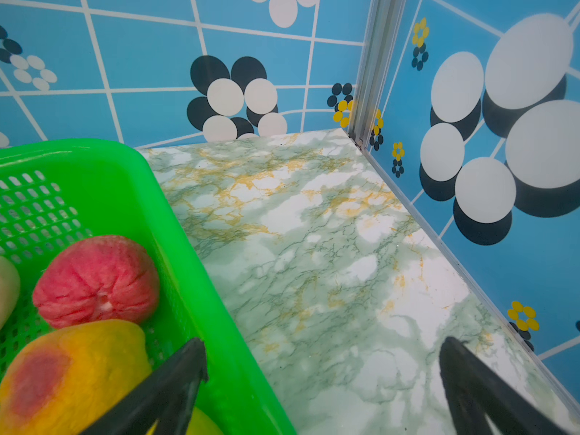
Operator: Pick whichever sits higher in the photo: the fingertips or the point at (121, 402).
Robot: The fingertips.
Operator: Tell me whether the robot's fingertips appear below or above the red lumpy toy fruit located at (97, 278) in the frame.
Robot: Below.
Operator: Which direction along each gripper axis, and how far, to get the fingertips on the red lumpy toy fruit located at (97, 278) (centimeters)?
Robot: 15.4 cm to the left, 2.7 cm down and 7.0 cm forward.
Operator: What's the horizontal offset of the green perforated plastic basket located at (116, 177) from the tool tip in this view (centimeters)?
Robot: 18.0 cm to the left.
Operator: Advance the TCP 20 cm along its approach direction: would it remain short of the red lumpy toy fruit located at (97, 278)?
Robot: No.
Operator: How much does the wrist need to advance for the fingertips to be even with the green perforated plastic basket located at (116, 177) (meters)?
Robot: 0.145 m.
